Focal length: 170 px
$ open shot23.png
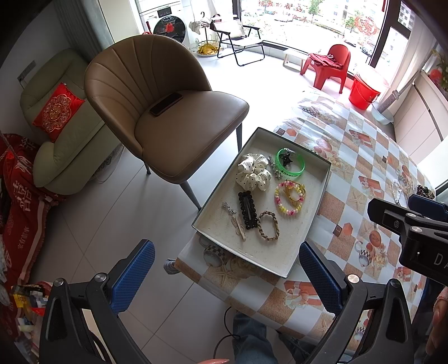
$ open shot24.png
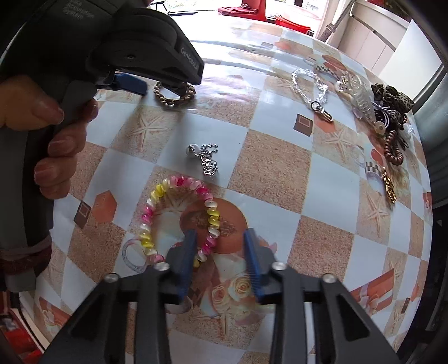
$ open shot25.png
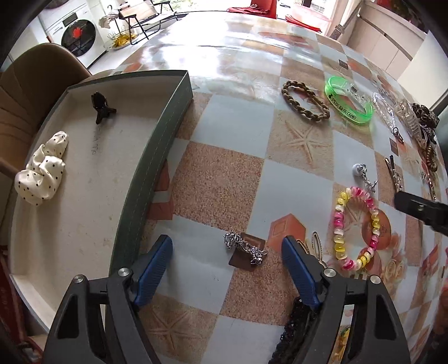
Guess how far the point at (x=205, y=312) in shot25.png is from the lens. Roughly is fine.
around 10 cm

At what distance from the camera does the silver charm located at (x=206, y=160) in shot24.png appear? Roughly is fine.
around 14 cm

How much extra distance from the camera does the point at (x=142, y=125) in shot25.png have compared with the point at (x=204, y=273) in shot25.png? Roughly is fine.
around 3 cm

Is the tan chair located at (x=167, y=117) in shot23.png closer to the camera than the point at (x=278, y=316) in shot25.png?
no

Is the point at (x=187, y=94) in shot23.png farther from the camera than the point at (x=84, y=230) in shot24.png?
yes

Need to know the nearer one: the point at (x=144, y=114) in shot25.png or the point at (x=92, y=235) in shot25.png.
the point at (x=92, y=235) in shot25.png

